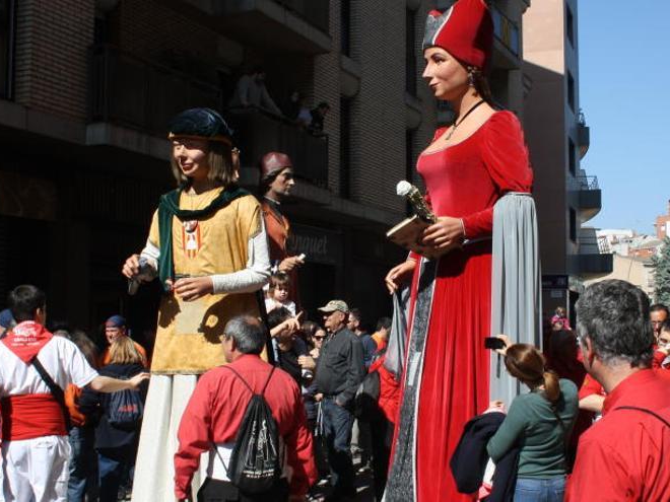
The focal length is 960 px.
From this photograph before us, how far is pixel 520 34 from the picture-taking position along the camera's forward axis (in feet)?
110

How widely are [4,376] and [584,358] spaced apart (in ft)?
14.9

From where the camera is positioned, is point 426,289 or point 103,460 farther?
point 103,460

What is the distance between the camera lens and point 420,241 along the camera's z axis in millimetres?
4314

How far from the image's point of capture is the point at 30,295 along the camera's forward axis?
671cm

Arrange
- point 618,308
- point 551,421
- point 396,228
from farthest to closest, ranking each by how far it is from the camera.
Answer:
point 551,421 → point 396,228 → point 618,308

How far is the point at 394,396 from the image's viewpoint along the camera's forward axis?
10193mm

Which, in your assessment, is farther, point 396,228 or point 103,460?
point 103,460

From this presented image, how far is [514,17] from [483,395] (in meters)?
30.7

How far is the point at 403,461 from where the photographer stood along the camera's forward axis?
442 cm

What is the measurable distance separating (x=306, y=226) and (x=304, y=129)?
2410mm

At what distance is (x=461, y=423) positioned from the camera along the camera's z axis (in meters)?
4.35

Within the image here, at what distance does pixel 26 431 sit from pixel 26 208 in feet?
24.5

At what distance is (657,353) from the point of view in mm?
8385

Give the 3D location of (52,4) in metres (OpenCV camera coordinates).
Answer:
(-3.94, -3.44, 13.44)

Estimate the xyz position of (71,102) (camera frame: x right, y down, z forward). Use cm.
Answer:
(-372, -210, 1362)

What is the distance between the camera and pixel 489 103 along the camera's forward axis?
469cm

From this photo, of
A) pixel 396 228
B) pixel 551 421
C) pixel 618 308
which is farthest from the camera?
pixel 551 421

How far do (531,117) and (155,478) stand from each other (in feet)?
132

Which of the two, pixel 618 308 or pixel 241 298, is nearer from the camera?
pixel 618 308

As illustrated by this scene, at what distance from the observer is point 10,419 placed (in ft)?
21.2

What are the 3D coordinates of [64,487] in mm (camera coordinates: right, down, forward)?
(-1901, 1662, 6772)

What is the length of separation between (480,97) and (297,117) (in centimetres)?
1512
